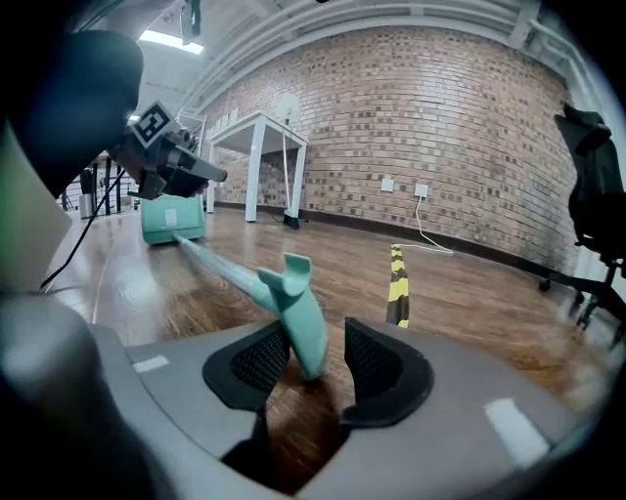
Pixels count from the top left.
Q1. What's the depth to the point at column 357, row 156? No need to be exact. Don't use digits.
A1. One hundred nine centimetres.

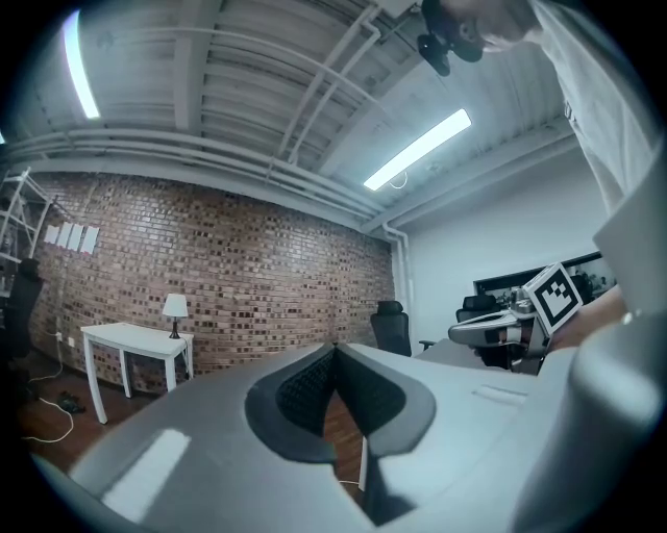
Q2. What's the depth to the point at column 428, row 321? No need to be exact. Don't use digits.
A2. Two hundred twenty-three centimetres.

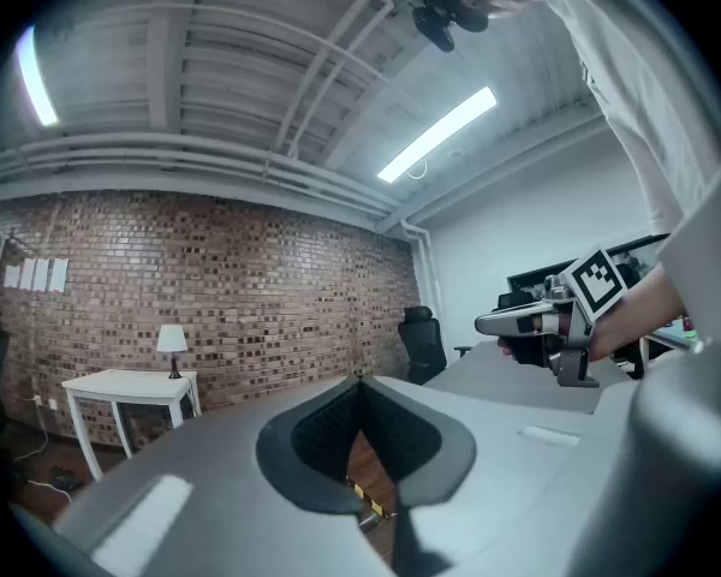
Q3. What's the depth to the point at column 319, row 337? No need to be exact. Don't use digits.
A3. One hundred eighty-three centimetres.

